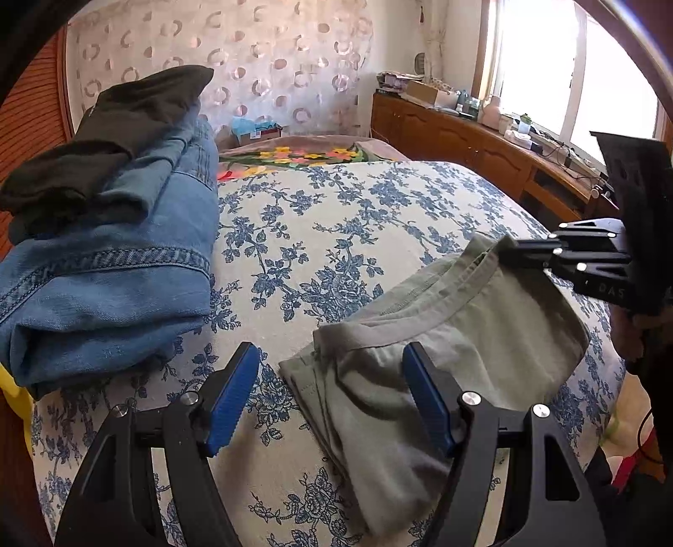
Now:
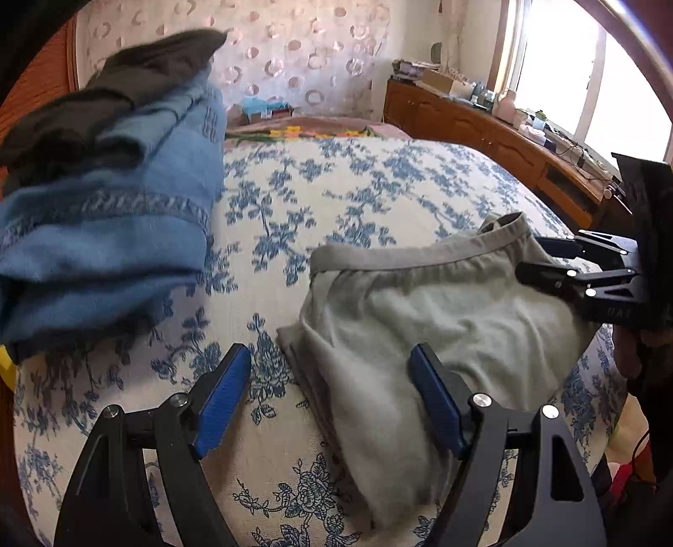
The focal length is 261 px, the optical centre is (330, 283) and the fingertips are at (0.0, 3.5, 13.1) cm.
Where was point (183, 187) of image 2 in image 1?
[184, 235]
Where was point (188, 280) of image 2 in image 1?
[197, 325]
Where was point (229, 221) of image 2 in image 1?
[228, 259]
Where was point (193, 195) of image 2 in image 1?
[194, 244]
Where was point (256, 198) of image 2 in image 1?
[251, 234]
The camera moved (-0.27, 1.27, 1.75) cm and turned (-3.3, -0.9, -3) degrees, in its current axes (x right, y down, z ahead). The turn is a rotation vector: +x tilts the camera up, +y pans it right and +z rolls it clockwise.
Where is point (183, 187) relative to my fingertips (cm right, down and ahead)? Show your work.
In image 1: (184, 235)
Lens distortion: too large to triangulate
Estimated depth: about 11.5 cm
Right of the camera: about -7.7 cm
Down from the camera: about -5.1 cm
From the fingertips = (right, down, depth) - fingertips = (-7.7, -5.1, 11.5) - (0.0, 3.5, 13.1) = (-7.7, -8.6, -1.6) cm
Between the fingers? no
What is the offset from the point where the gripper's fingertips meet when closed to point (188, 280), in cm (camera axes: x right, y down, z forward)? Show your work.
In image 1: (197, 325)
Lens distortion: too large to triangulate
Estimated depth: about 11.5 cm
Right of the camera: about -7.0 cm
Down from the camera: about -0.1 cm
From the fingertips = (right, down, depth) - fingertips = (-7.0, -0.1, 11.5) - (0.0, 3.5, 13.1) = (-7.0, -3.6, -1.6) cm
Between the fingers? no
